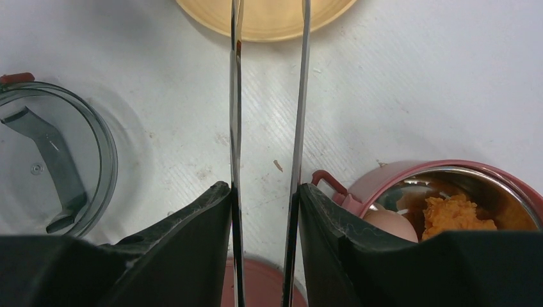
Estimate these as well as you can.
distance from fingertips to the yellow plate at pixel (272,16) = 7.0 in.
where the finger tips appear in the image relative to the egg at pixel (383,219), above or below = Above.
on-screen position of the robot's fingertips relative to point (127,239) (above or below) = Above.
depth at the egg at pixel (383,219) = 8.2 in.
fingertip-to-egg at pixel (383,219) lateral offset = Right: 3.5 in.
